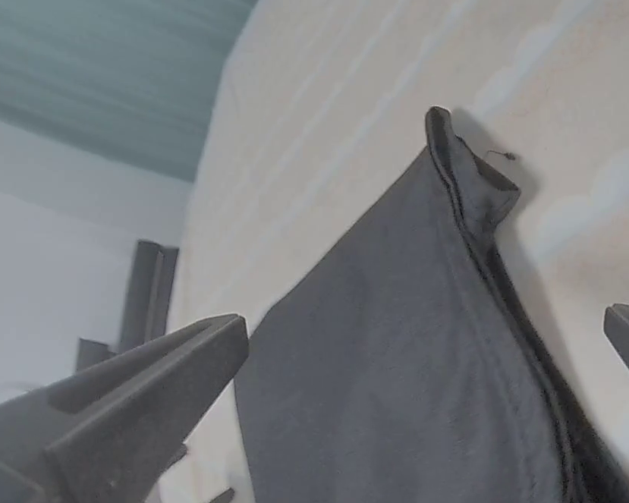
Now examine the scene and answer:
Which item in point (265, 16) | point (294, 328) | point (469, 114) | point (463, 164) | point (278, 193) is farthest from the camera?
point (265, 16)

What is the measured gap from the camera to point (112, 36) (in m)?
1.628

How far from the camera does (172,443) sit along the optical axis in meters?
0.081

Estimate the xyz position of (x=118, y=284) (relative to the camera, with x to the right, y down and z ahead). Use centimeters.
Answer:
(-118.6, 24.7, 243.9)

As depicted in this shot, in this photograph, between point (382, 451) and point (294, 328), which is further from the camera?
point (294, 328)

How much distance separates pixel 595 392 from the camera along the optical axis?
112mm

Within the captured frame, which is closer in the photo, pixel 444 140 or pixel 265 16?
pixel 444 140

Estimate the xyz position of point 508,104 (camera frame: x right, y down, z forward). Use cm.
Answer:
(8.7, -6.4, 15.5)

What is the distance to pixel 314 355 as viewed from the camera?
10.40 inches

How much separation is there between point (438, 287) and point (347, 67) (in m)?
0.244

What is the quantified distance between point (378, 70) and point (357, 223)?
124 mm

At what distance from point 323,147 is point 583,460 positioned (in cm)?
29.8

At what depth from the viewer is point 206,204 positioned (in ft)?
2.931

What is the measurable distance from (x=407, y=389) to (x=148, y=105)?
88.52 inches

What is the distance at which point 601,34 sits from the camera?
0.110m

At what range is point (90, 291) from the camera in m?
2.364

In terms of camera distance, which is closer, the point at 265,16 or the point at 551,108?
the point at 551,108

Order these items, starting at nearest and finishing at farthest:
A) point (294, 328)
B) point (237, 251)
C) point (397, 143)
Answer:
1. point (397, 143)
2. point (294, 328)
3. point (237, 251)

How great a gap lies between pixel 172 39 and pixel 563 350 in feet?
6.428

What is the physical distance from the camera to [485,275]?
14.6 centimetres

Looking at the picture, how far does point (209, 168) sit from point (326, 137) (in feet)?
2.338

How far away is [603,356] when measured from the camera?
4.35 inches

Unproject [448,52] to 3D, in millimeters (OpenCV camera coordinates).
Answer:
(76, -113, 199)
